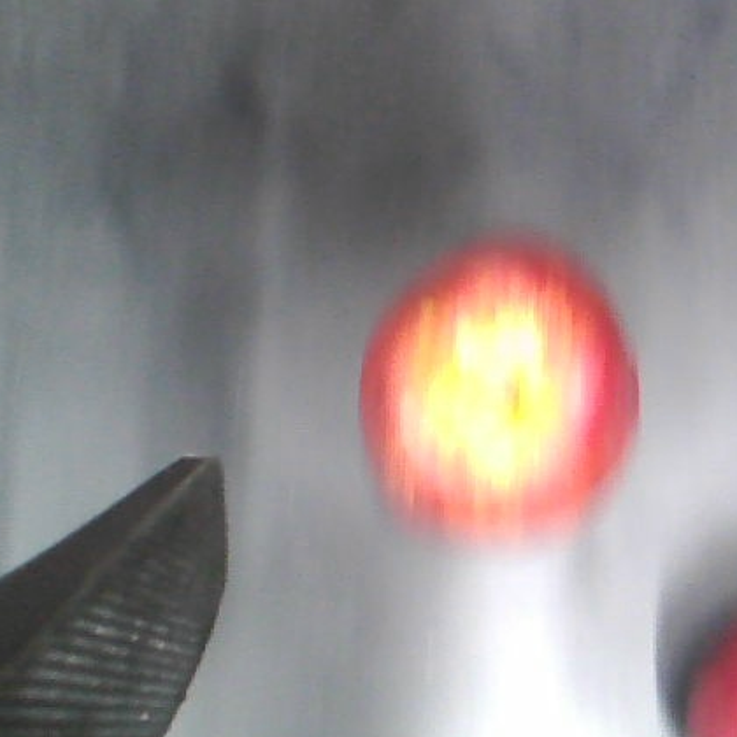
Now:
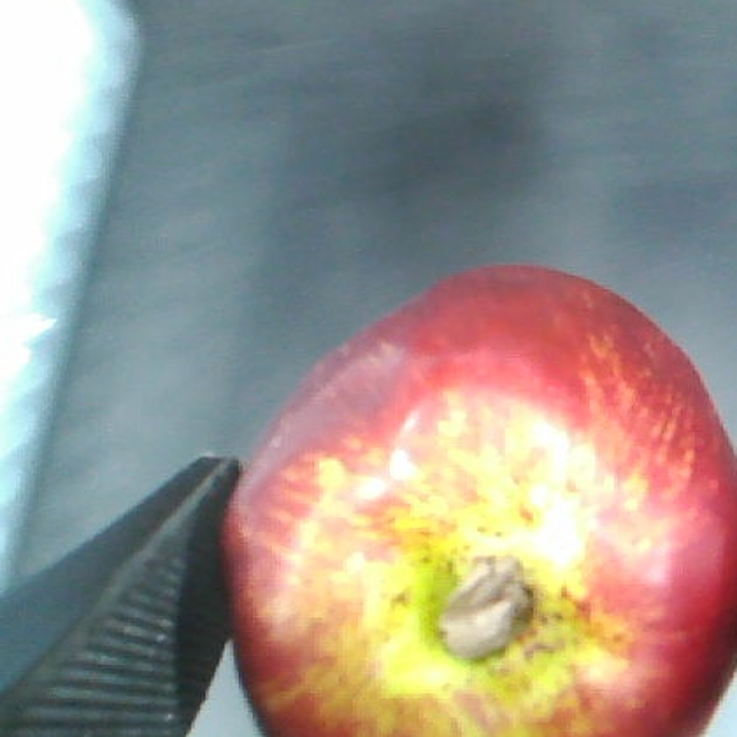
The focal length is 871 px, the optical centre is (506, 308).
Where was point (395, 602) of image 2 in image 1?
moved
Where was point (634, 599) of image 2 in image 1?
moved
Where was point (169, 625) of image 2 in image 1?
on the gripper
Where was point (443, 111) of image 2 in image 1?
[118, 126]
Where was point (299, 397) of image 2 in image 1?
moved
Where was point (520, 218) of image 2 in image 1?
[221, 235]
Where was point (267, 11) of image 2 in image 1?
out of view
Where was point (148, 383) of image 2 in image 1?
out of view
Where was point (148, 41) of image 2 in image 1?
out of view
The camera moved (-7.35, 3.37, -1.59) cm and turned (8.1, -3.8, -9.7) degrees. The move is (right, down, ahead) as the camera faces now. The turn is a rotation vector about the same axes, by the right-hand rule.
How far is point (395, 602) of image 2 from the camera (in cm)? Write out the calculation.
In image 1: it moved, so can't triangulate
Depth ~ 9.9 cm
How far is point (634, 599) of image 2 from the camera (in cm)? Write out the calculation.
In image 1: it moved, so can't triangulate
Depth ~ 9.7 cm
